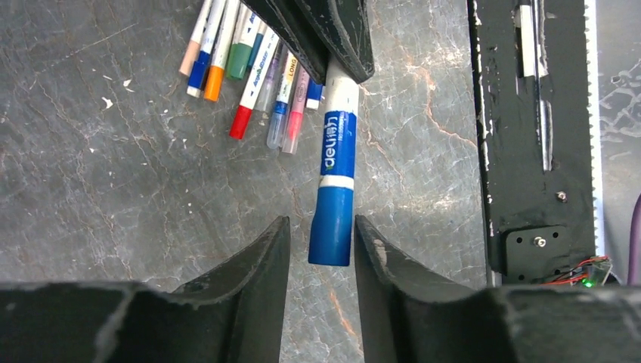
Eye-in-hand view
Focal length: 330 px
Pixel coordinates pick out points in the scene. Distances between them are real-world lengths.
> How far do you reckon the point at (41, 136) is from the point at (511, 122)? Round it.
45 centimetres
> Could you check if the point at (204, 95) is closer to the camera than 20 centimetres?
Nope
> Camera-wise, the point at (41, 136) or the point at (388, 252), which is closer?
The point at (388, 252)
